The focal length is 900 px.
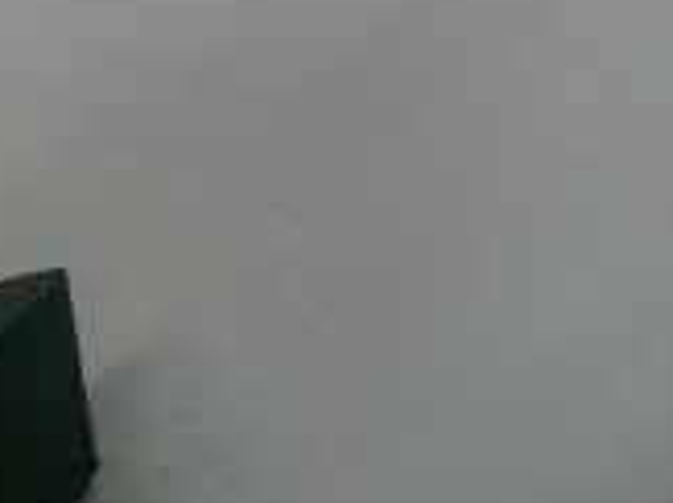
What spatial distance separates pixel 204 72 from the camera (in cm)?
12.6

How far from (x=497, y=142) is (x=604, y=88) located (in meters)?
0.017

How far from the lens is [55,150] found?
4.76 inches

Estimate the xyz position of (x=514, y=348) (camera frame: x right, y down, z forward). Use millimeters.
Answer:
(21, 11, 102)

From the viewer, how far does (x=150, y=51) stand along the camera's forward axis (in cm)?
12.8

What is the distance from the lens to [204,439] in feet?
0.328

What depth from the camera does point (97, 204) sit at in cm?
11.6

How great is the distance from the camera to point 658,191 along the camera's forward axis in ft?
0.365

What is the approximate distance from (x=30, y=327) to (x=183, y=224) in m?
0.034

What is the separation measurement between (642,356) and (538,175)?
27mm

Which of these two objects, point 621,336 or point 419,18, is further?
point 419,18

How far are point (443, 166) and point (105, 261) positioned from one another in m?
0.043

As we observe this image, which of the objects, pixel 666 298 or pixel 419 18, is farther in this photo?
pixel 419 18

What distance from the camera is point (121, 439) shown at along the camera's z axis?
10.1 centimetres

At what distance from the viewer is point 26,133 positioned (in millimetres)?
123

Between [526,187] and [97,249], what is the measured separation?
0.053m

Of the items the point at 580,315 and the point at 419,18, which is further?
the point at 419,18

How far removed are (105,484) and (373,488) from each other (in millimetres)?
29

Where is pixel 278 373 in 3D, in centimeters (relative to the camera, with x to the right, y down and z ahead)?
(-0.6, 1.4, 10.3)

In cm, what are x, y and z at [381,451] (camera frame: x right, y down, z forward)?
(0.5, 2.2, 9.7)

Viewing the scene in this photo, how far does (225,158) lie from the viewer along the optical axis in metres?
0.119
